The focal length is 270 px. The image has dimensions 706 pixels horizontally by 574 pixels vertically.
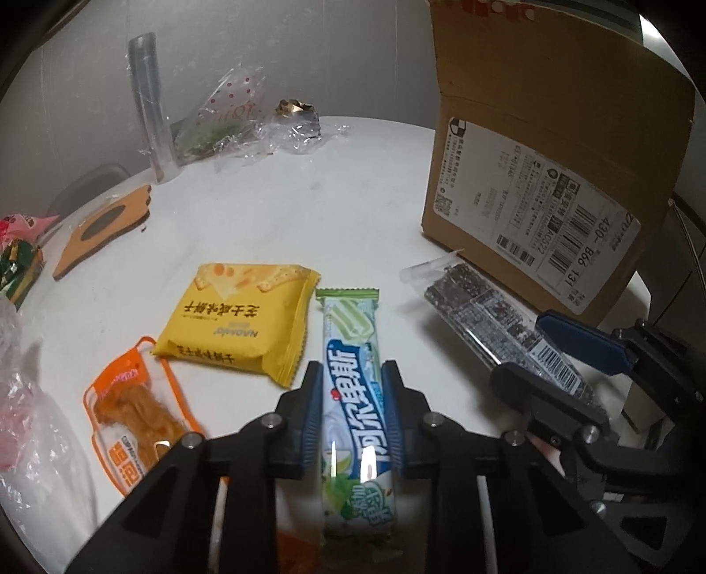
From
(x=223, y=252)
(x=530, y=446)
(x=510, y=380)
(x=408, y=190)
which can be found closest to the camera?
(x=530, y=446)

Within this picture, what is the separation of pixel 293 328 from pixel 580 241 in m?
0.167

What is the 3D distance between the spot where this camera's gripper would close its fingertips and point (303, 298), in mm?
53

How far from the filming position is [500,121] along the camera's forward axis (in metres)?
0.109

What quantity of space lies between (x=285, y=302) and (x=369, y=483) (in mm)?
101

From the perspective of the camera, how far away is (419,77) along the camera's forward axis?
1081mm

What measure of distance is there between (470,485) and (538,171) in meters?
0.148

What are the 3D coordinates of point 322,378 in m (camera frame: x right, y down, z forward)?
(-0.013, 0.035, 0.114)

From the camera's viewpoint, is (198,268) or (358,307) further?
(198,268)

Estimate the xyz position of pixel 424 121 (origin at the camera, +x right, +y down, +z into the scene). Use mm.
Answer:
(433, -1049, 1314)

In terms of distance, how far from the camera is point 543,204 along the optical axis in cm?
11.7

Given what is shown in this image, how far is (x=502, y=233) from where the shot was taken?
0.151 meters

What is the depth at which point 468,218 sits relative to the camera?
16.7cm

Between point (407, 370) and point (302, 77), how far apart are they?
1.232 metres

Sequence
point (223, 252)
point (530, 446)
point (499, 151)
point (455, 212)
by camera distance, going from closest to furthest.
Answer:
point (530, 446) → point (499, 151) → point (455, 212) → point (223, 252)

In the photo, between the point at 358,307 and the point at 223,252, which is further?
the point at 223,252

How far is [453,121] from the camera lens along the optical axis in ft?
0.439

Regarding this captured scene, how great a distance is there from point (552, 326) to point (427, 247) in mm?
118

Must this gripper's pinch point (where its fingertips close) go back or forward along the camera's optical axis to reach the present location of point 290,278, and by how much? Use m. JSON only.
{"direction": "forward", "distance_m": 0.027}

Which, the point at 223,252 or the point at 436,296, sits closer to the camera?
the point at 436,296

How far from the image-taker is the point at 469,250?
0.181 metres

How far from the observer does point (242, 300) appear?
14.4 centimetres

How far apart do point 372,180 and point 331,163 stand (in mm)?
87

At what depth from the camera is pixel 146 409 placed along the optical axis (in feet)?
0.323

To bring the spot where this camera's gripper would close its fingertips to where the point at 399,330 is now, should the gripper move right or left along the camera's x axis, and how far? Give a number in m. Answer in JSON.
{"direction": "right", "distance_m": 0.028}

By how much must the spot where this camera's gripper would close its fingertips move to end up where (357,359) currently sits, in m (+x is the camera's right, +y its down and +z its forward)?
(0.003, -0.007, -0.009)

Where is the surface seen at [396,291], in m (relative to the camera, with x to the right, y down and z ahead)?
(0.029, -0.004, 0.172)
